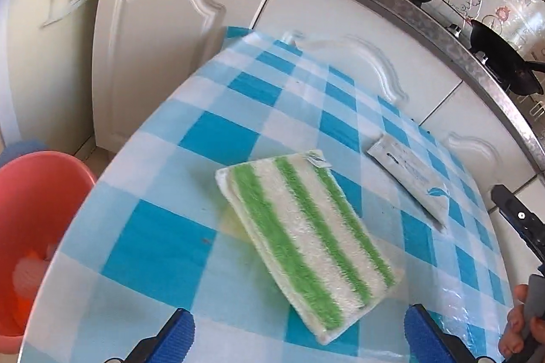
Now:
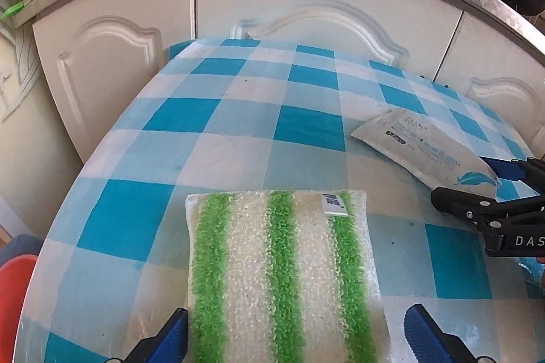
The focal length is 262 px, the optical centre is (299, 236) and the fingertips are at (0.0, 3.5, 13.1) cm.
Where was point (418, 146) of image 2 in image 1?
[404, 165]
